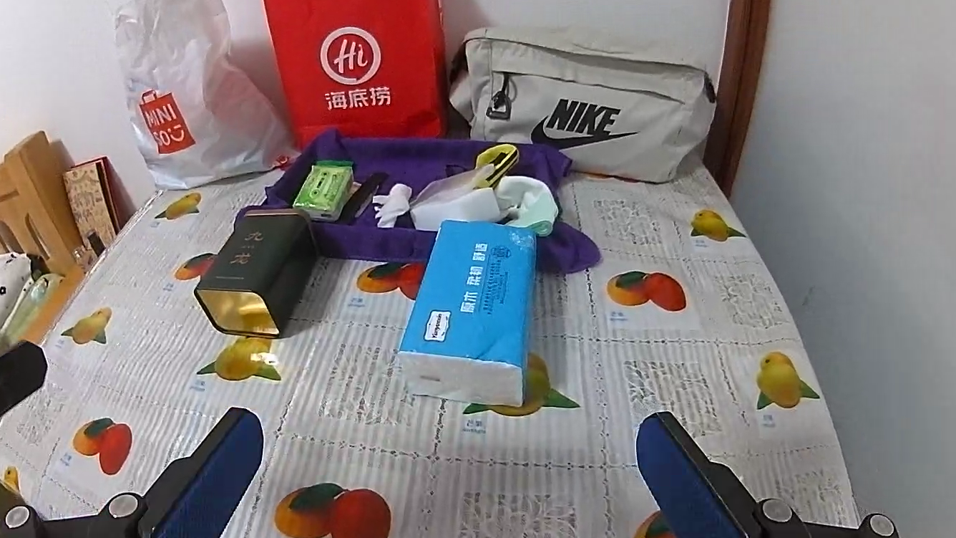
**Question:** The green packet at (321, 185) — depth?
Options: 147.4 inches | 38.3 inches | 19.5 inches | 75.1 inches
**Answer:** 19.5 inches

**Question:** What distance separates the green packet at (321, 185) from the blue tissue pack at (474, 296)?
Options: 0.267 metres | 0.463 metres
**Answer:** 0.267 metres

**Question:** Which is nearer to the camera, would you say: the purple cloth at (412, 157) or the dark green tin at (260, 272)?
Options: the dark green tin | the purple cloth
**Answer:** the dark green tin

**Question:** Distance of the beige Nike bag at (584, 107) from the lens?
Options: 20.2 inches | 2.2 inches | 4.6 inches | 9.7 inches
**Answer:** 20.2 inches

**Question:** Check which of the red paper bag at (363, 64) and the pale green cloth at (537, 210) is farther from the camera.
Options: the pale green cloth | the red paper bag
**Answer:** the red paper bag

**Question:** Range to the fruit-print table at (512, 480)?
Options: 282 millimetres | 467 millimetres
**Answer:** 282 millimetres

